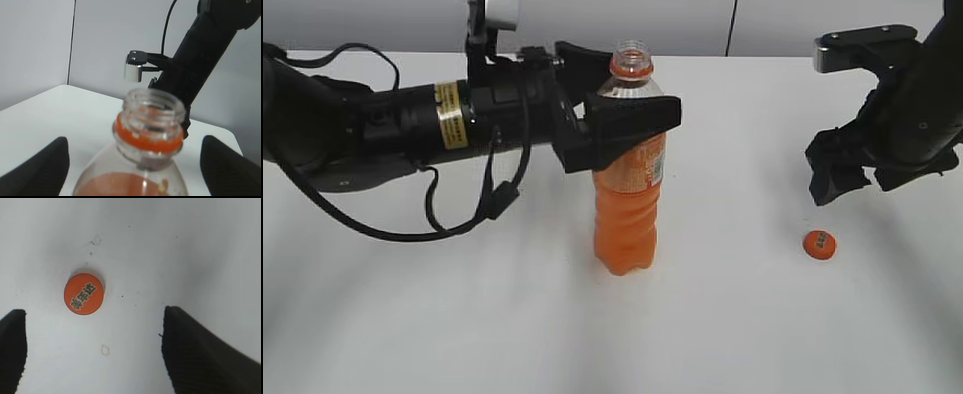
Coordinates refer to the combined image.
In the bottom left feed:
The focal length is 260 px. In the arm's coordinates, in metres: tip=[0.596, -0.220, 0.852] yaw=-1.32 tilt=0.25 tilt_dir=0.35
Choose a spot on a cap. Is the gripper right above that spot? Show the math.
Cap: pixel (83, 293)
Going straight down, the gripper lands at: (97, 295)
Gap right in the picture ≈ -0.009 m
Gap up in the picture ≈ 0.002 m
Picture right, in the arm's axes = (cos(yaw), sin(yaw)) = (cos(-1.32), sin(-1.32)) = (0.248, -0.969)
Picture up, in the arm's axes = (-sin(yaw), cos(yaw)) = (0.969, 0.248)
Move = gap right × picture right + gap up × picture up = -0.009 × (0.248, -0.969) + 0.002 × (0.969, 0.248) = (0.000, 0.009) m
Goal = tip + move = (0.596, -0.220) + (0.000, 0.009) = (0.596, -0.211) m
Distance to move = √(0.000² + 0.009²) = 0.009 m
Lined up (within 0.02 m)? 0.009 < 0.02, so yes
